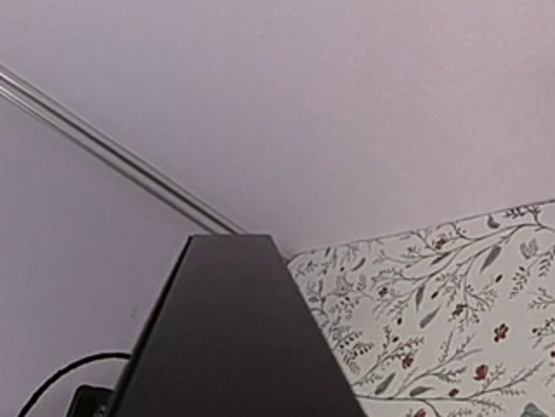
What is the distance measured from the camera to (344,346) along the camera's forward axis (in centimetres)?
69.6

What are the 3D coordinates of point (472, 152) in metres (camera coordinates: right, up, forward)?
(0.185, 0.054, 0.540)

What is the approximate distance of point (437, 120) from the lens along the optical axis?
528 mm

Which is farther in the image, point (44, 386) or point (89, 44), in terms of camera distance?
point (44, 386)

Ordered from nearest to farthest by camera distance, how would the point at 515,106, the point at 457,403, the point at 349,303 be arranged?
the point at 515,106
the point at 457,403
the point at 349,303

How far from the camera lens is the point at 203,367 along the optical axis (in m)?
0.074

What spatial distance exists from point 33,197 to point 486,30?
70.3cm

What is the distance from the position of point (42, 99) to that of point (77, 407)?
0.509m

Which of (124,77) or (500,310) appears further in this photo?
(124,77)

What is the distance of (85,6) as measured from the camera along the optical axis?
608mm

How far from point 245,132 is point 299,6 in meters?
0.251

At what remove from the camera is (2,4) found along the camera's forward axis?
0.676 m

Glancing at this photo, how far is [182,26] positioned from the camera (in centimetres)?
57.2

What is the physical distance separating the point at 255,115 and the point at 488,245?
0.957 ft

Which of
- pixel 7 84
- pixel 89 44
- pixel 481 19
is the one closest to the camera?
pixel 481 19

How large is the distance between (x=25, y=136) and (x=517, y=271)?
0.726 m

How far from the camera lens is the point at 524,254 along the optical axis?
1.739 feet

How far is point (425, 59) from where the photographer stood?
0.466 meters

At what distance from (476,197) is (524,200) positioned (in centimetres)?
5.5

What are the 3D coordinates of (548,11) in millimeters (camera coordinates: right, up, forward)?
(188, 136, 365)

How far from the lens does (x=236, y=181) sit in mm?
840

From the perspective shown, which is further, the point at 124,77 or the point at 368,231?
the point at 368,231

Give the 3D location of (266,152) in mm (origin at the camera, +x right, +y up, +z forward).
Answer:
(-14, 69, 725)
